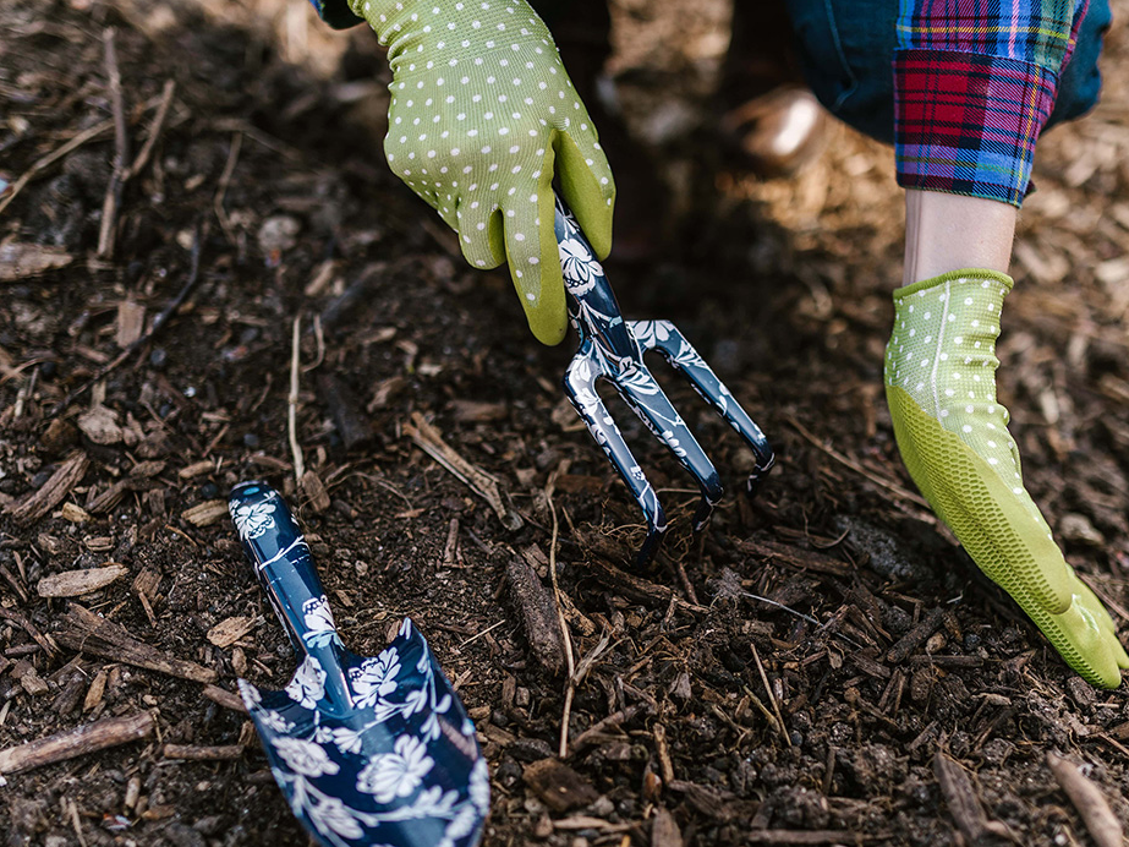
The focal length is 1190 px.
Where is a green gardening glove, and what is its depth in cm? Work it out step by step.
Position in the image: (985, 460)
Opposite edges: (909, 287), (1094, 683)
Apparent size = sqrt((1094 - 909)^2 + (683 - 287)^2) = 437 px
Real size: about 21.0 cm
Depth = focal length * real size / apparent size = 1190 * 21.0 / 437 = 57.2 cm
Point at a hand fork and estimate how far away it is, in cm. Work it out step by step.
Position in the image: (639, 388)
Opposite edges: (557, 201), (712, 512)
Apparent size = sqrt((712 - 557)^2 + (512 - 201)^2) = 347 px
Real size: about 16.3 cm
Depth = focal length * real size / apparent size = 1190 * 16.3 / 347 = 55.9 cm
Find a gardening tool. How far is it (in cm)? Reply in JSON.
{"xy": [360, 726], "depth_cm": 51.8}
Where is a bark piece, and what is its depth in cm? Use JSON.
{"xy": [974, 831], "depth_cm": 50.3}
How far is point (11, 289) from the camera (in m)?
0.64
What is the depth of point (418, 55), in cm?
55.4
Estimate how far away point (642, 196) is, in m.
0.81
